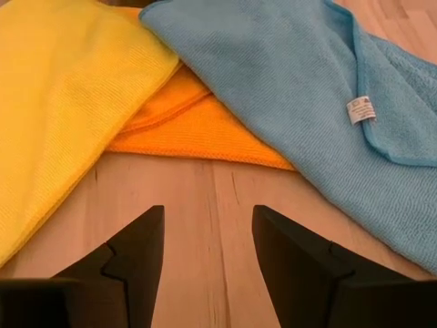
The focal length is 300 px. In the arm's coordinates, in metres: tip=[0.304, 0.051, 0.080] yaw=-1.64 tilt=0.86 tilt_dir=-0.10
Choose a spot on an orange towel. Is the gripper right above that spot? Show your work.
Orange towel: at (187, 123)
Going straight down, the gripper lands at: (200, 263)
Offset right in the image: about -0.008 m
Offset up in the image: about 0.105 m
Image right, in the arm's axes = (cos(yaw), sin(yaw)) = (cos(-1.64), sin(-1.64)) = (-0.069, -0.998)
Image up, in the arm's axes = (-sin(yaw), cos(yaw)) = (0.998, -0.069)
Move = offset right * image right + offset up * image up = -0.008 * (-0.069, -0.998) + 0.105 * (0.998, -0.069) = (0.105, 0.001) m
Goal = tip + move = (0.304, 0.051) + (0.105, 0.001) = (0.409, 0.052) m
Distance to move = sqrt(0.105^2 + 0.001^2) = 0.105 m
Lined up (within 0.02 m)? 0.105 >= 0.02, so no
